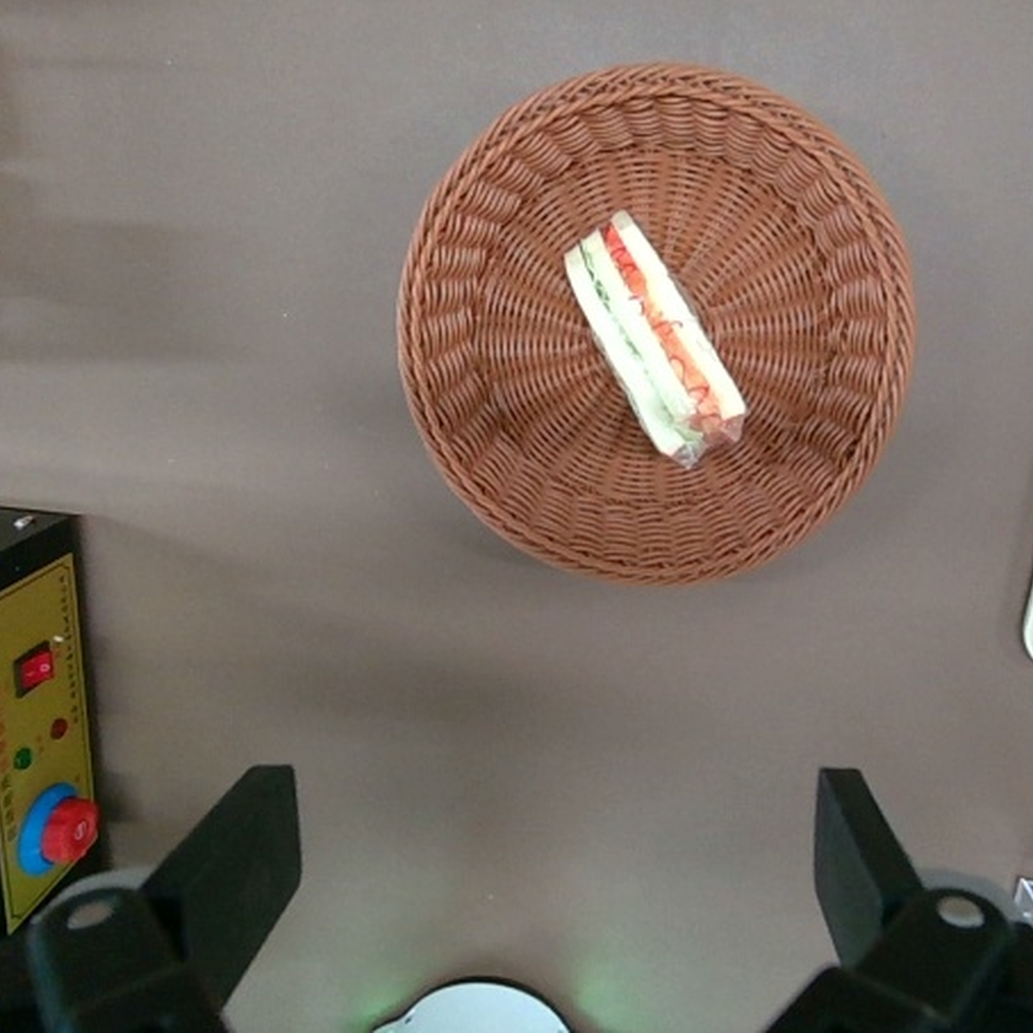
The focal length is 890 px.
### would the basket be more than 44 centimetres across
[A] No [B] Yes
A

### depth of the basket
[A] 52 centimetres [B] 75 centimetres
A

